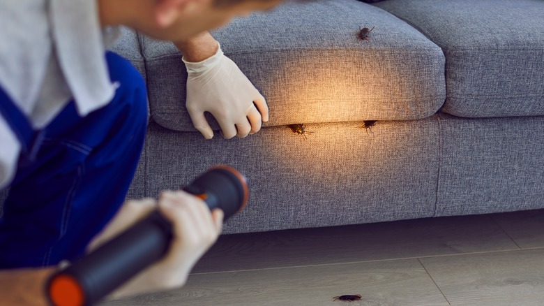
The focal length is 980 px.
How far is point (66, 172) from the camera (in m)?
1.124
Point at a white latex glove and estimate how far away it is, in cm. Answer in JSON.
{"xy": [182, 244], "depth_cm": 94.8}
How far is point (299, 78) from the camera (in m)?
1.404
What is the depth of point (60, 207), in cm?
113.7
